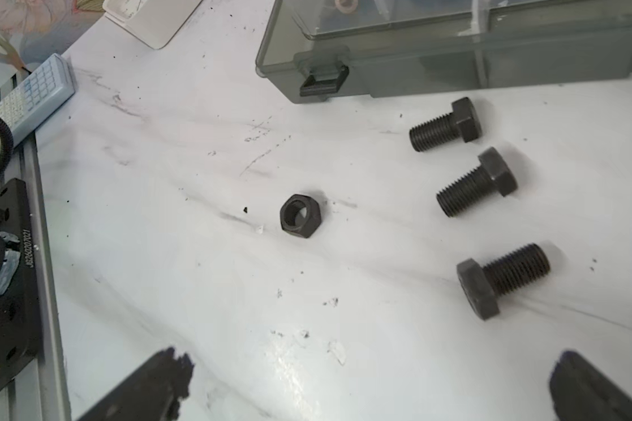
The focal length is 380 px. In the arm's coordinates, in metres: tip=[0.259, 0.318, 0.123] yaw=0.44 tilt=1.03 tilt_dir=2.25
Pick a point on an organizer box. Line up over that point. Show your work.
Organizer box: pixel (510, 64)
Spot straight below the gripper: (441, 378)
Error right in the picture ≈ 0.060 m
Error up in the picture ≈ 0.144 m
Picture right, in the arm's axes = (cos(yaw), sin(yaw)) = (cos(0.44), sin(0.44)) = (0.905, 0.426)
Picture up, in the arm's axes = (-sin(yaw), cos(yaw)) = (-0.426, 0.905)
Move = error right × picture right + error up × picture up = 0.060 × (0.905, 0.426) + 0.144 × (-0.426, 0.905) = (-0.007, 0.156) m
Goal = tip + move = (0.259, 0.318) + (-0.007, 0.156) = (0.252, 0.474) m
Distance to move = √((-0.007)² + 0.156²) = 0.156 m
Lined up before moving (within 0.02 m)? 0.156 ≥ 0.02, so no
